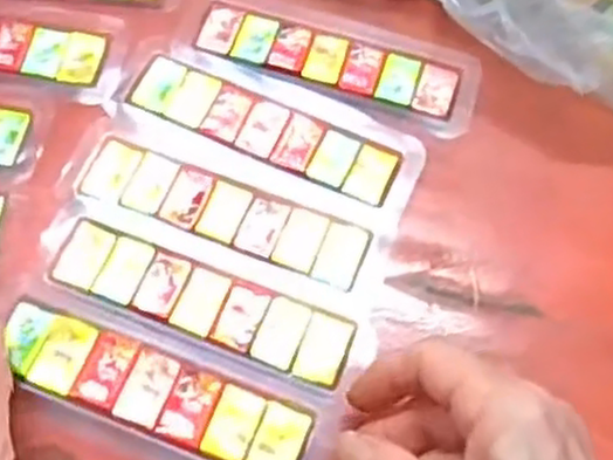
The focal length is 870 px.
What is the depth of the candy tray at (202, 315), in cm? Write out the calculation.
Opposite edges: (59, 247), (353, 361)
Actual span: about 12.3 cm
Apparent span = sqrt((353 - 59)^2 + (361 - 247)^2) = 315 px
Depth = focal length * actual span / apparent span = 870 * 12.3 / 315 = 34.0 cm
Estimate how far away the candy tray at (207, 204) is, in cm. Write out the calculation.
Opposite edges: (89, 161), (363, 263)
Actual span: about 12.1 cm
Apparent span = sqrt((363 - 89)^2 + (263 - 161)^2) = 292 px
Depth = focal length * actual span / apparent span = 870 * 12.1 / 292 = 36.1 cm
